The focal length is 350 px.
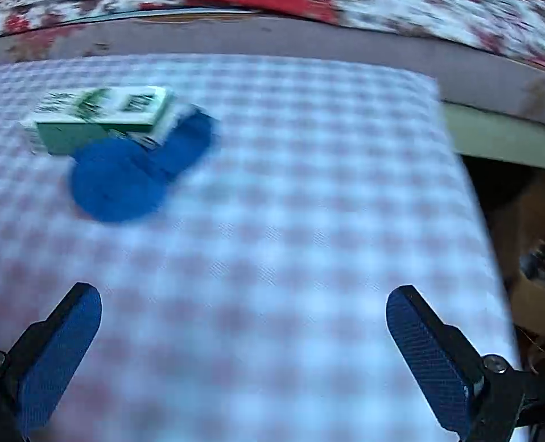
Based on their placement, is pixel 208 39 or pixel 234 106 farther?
pixel 208 39

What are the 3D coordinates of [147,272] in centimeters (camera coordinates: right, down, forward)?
(-7.1, 3.1, 19.0)

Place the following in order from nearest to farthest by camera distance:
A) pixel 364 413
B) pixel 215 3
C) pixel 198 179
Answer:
1. pixel 364 413
2. pixel 198 179
3. pixel 215 3

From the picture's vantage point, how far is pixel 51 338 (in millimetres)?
74

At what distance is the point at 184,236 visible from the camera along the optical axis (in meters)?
0.21

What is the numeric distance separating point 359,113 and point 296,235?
150mm

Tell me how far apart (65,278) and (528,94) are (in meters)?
0.64

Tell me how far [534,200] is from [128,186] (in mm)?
869

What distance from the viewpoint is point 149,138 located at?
0.23 m

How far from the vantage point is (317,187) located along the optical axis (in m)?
0.24

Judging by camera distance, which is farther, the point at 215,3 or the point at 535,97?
the point at 535,97

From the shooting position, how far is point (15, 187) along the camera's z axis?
22.9cm

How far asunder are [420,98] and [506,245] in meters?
0.53

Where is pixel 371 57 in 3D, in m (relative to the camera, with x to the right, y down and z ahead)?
(0.136, -0.213, 0.418)

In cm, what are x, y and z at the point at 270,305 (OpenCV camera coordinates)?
(-0.1, 4.4, 18.1)

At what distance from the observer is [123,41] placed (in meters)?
0.42

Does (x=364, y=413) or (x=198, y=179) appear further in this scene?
(x=198, y=179)

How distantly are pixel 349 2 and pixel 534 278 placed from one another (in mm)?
693

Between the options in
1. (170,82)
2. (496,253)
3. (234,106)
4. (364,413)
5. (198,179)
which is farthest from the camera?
(496,253)

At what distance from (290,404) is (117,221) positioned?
15.0 centimetres

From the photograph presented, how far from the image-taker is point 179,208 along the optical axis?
22.2 cm

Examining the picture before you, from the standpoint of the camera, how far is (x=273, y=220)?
218 mm

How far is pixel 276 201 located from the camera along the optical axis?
0.746 ft
